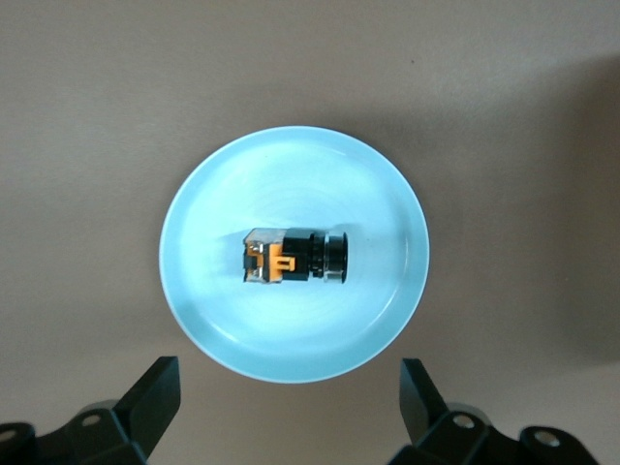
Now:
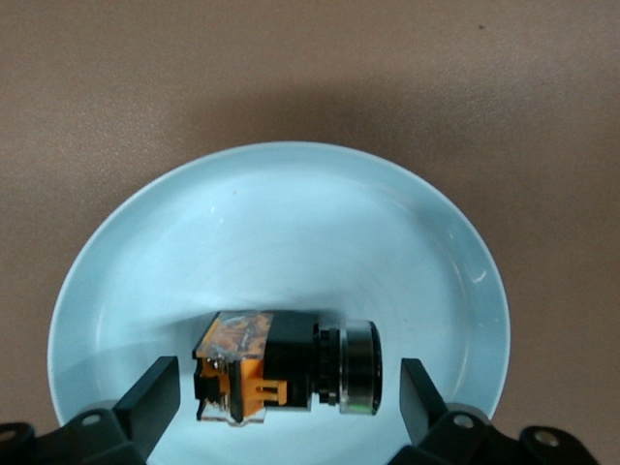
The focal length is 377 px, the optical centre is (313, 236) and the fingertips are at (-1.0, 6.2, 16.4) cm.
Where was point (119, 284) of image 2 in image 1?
[198, 208]
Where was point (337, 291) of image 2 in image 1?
[326, 219]
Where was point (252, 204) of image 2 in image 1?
[276, 163]
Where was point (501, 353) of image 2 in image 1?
[424, 259]
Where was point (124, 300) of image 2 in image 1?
[200, 219]
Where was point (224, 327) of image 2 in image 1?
[259, 233]
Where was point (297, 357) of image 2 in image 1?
[301, 246]
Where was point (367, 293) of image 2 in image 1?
[345, 221]
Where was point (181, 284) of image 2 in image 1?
[233, 210]
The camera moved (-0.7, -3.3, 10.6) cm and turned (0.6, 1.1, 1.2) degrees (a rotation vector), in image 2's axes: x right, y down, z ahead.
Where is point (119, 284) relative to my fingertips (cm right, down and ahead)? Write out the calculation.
Match in image 1: (198, 208)
Lens distortion: small
With the camera's turn undone = (198, 208) rotated by (-0.6, -1.1, -1.2) degrees = (190, 214)
Parallax in x = 190 - 119 = 71 px
Pixels from centre = 190 - 313 = -123 px
Depth = (focal length · move right - pixels from centre · move ahead) / parallax = (377 · (-0.7) - (-123) · 10.6) / 71 = (-263.9 - (-1303.8)) / 71 = 1039.9 / 71 = 14.6 cm
Right of the camera = (x - centre x) · depth / focal length = (119 - 313) · 14.6 / 377 = -7.5 cm
Down from the camera = (y - centre y) · depth / focal length = (284 - 236) · 14.6 / 377 = 1.9 cm
From the fingertips = (right, down, depth) - fingertips = (-7.5, 1.9, 14.6) - (-1.0, 6.2, 16.4) = (-6.5, -4.3, -1.8) cm
Between the fingers? no
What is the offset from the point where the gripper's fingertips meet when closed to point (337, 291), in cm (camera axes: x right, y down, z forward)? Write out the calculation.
Match in image 1: (326, 219)
Lens distortion: small
With the camera's turn undone = (326, 219) rotated by (-0.6, -1.1, -1.2) degrees = (318, 223)
Parallax in y = 223 - 291 = -68 px
Pixels from centre = 223 - 236 = -13 px
Depth = (focal length · move down - pixels from centre · move ahead) / parallax = (377 · (-3.3) - (-13) · 10.6) / (-68) = (-1244.1 - (-137.8)) / (-68) = -1106.3 / (-68) = 16.3 cm
Right of the camera = (x - centre x) · depth / focal length = (337 - 313) · 16.3 / 377 = 1.0 cm
Down from the camera = (y - centre y) · depth / focal length = (291 - 236) · 16.3 / 377 = 2.4 cm
From the fingertips = (right, down, depth) - fingertips = (1.0, 2.4, 16.3) - (-1.0, 6.2, 16.4) = (2.0, -3.8, -0.1) cm
Between the fingers? no
